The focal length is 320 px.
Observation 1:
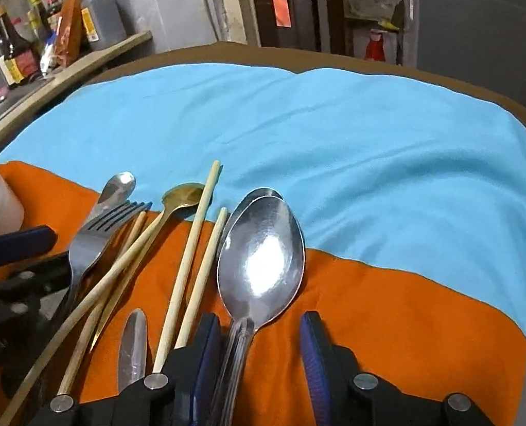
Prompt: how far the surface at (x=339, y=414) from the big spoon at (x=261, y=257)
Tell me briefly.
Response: Somewhere around 7.7 cm.

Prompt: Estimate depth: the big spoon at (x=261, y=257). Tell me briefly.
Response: 13.2 cm.

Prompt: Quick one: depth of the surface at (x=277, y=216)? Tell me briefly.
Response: Looks like 14.0 cm.

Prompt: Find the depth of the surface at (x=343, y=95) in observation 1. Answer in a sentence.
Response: Its depth is about 19.3 cm.

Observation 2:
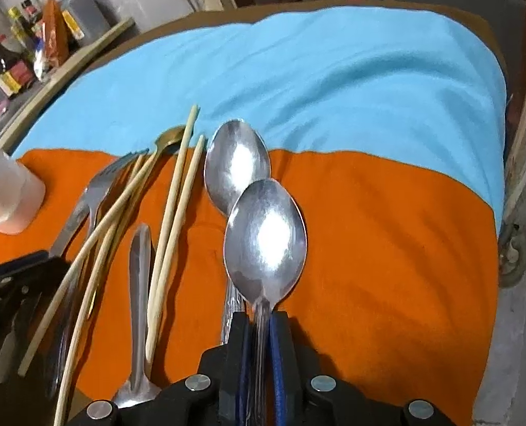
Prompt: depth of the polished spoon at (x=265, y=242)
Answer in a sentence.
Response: It's 13.5 cm away.

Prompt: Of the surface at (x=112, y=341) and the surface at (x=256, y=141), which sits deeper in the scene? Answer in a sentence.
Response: The surface at (x=256, y=141) is the farther one.

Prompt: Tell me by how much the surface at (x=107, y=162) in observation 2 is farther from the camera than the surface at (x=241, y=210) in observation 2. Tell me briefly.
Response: Something like 8.0 cm.

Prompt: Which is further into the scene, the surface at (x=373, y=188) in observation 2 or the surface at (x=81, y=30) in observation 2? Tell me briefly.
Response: the surface at (x=81, y=30) in observation 2

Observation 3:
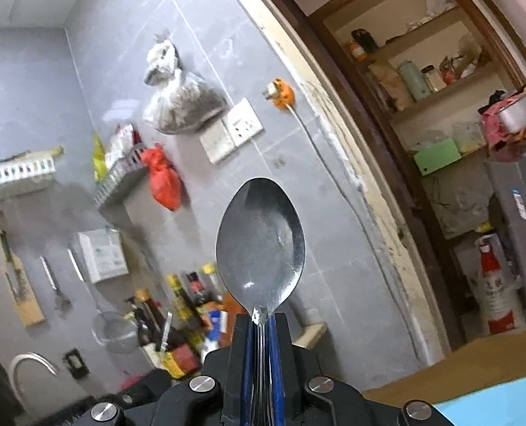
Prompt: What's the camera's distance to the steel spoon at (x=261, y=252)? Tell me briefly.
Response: Estimated at 13.4 cm.

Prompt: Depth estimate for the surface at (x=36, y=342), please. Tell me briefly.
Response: Roughly 64.0 cm.

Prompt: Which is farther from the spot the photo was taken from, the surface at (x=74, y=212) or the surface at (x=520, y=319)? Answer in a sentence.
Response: The more distant is the surface at (x=520, y=319).

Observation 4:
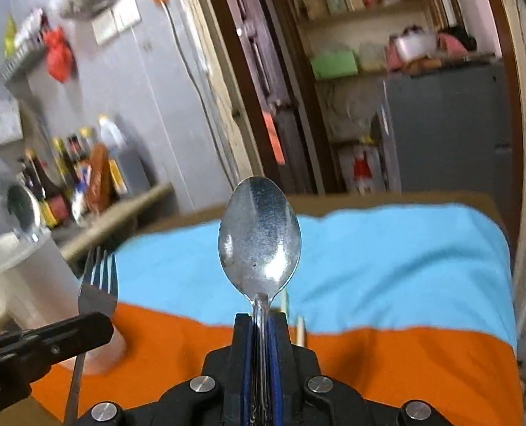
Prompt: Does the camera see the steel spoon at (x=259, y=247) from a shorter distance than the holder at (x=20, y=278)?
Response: yep

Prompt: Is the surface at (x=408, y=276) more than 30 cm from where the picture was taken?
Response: nope

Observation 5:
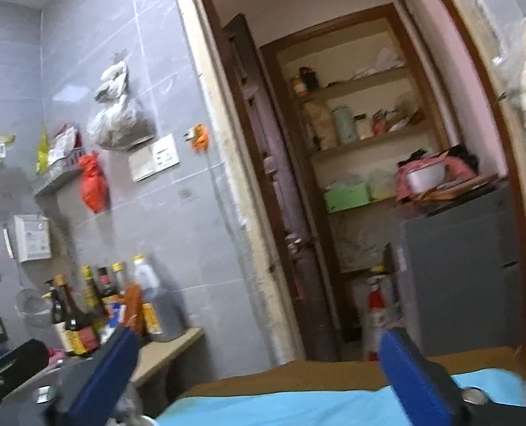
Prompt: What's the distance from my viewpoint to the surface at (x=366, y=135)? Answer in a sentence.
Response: It's about 186.1 cm away.

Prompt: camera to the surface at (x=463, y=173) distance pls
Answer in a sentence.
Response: That's 125.9 cm.

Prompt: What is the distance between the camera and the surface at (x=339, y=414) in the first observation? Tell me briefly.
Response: Somewhere near 6.3 cm.

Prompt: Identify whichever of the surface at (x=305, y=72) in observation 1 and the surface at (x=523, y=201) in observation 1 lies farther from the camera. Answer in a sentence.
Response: The surface at (x=305, y=72) in observation 1 lies farther out.

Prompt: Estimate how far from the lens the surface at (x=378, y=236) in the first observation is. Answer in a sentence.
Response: It's about 13.8 cm away.

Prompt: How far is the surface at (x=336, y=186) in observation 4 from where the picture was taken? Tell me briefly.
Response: Roughly 201.1 cm from the viewpoint.

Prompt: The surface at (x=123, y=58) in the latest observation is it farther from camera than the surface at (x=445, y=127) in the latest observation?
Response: nope

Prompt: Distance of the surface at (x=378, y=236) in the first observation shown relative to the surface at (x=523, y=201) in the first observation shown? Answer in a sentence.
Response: It comes to 9.6 cm.

